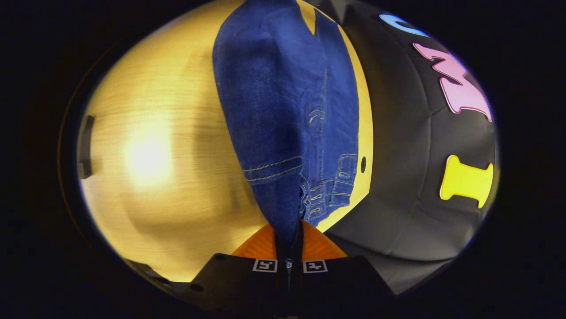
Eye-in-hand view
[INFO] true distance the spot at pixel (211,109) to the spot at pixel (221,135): 3.0 cm
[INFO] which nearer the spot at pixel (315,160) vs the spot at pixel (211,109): the spot at pixel (211,109)
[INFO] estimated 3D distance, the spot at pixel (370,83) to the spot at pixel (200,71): 55.7 cm
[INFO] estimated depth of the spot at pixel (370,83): 38.0 cm
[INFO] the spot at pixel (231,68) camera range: 8.7 cm
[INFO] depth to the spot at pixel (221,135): 11.6 cm
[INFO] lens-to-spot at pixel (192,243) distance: 9.9 cm
